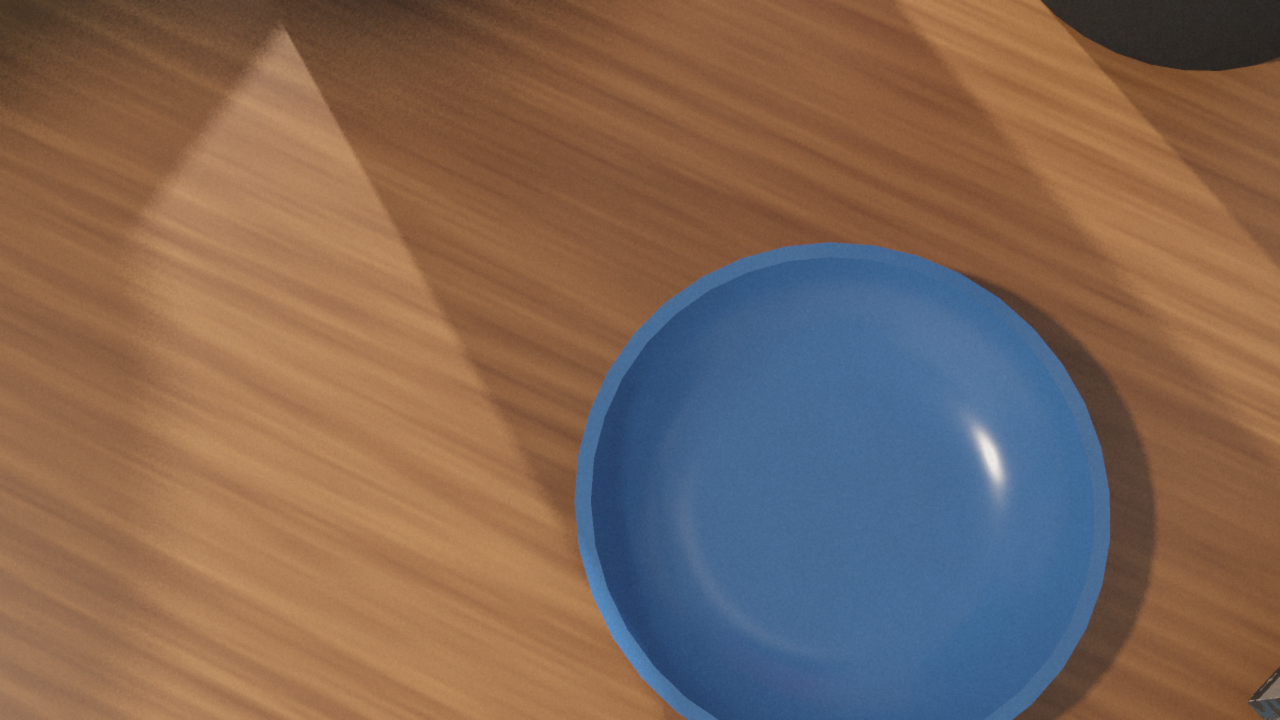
Query: What's the camera's distance to the spot at (841, 669)? No need to be exact.
Result: 0.31 meters
Query: Give the depth of the spot at (852, 293) relative to the camera. No need to be exact.
Result: 0.32 meters
Query: Let me know the depth of the bowl @ (842, 495). No need to be exact.
Result: 0.32 meters
Query: Checking: how far is the spot at (391, 179) from the bowl @ (842, 495)? No need to be exact.
Result: 0.11 meters
Query: 0.59 meters: is the spot at (407, 580) farther than that from the camera? True or false?
Result: false
Query: Measure the straight-line distance from the spot at (407, 580) to the spot at (677, 593). No need to be exact.
Result: 0.05 meters
Query: depth of the spot at (677, 593)
No need to be exact.
Result: 0.31 meters
